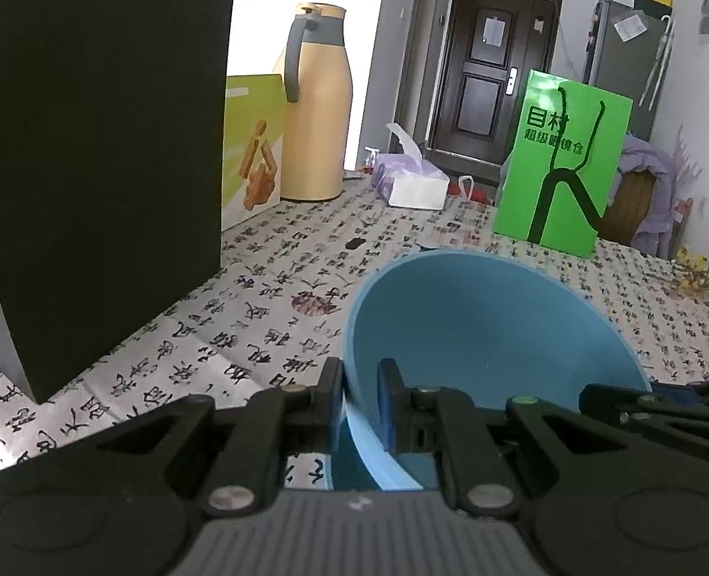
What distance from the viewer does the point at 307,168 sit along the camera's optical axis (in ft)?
2.314

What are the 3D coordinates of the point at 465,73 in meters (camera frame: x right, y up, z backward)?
(1.307, 2.514, -4.680)

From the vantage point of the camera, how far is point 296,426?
0.326 feet

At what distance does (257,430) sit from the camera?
0.268 feet

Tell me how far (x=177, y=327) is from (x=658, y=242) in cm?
143.7

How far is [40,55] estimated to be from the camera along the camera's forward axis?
20.3 centimetres

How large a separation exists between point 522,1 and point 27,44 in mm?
5392

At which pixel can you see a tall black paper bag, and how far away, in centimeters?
(94,149), 27.7 centimeters

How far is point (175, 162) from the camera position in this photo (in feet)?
1.212

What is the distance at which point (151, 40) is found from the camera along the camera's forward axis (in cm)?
28.7

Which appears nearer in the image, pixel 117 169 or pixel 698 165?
pixel 117 169

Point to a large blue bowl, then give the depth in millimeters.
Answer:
[486,333], 252 millimeters

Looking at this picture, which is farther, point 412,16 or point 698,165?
point 412,16

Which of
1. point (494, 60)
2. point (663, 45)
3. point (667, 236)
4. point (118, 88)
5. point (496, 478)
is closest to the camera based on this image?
point (496, 478)

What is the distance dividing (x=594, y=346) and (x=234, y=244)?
0.462 meters

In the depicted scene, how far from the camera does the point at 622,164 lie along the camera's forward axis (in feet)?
3.939

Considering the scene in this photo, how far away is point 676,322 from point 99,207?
73.1 cm

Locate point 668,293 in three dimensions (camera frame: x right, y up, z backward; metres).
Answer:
(0.537, -0.019, -0.623)

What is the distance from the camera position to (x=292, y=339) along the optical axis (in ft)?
1.366
